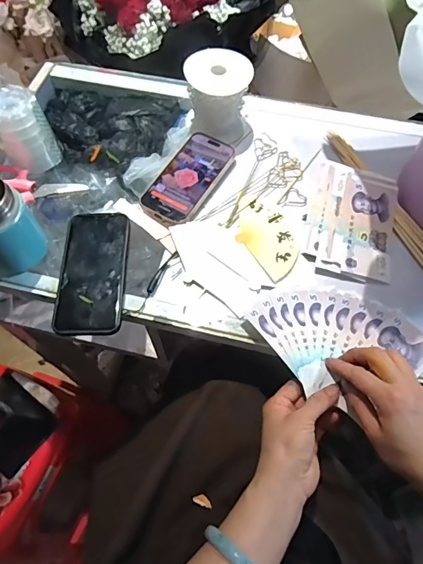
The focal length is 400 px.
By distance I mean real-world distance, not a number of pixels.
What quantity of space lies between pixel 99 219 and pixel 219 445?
1.038ft

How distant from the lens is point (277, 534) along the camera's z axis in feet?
1.113

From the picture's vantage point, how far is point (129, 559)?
1.444 feet

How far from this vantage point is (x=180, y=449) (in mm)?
494

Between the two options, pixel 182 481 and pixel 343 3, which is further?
pixel 343 3

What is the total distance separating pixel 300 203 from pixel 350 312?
163 mm

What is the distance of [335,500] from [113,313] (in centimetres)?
31.3

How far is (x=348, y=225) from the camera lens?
0.498m

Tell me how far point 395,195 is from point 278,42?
939 mm

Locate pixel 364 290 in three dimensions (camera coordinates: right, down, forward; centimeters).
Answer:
(18.1, 1.0, 47.2)

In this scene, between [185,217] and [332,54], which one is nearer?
[185,217]

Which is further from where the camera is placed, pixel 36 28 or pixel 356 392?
pixel 36 28

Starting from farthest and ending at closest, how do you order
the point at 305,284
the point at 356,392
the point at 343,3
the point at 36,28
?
the point at 36,28, the point at 343,3, the point at 305,284, the point at 356,392

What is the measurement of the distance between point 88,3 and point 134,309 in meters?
0.787

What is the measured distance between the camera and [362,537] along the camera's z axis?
418mm

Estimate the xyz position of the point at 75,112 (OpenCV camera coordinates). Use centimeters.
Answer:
(-20.7, -25.7, 60.9)

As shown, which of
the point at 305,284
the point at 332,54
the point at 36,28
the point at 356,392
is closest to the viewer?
the point at 356,392

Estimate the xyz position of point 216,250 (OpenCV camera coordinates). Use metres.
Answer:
(0.006, -0.038, 0.491)

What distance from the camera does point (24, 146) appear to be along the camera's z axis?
20.58 inches

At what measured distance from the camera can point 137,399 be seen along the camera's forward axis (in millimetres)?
1148

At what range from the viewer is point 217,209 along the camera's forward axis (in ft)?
1.737

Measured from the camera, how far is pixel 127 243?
0.495m

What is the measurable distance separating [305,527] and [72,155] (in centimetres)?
55.2
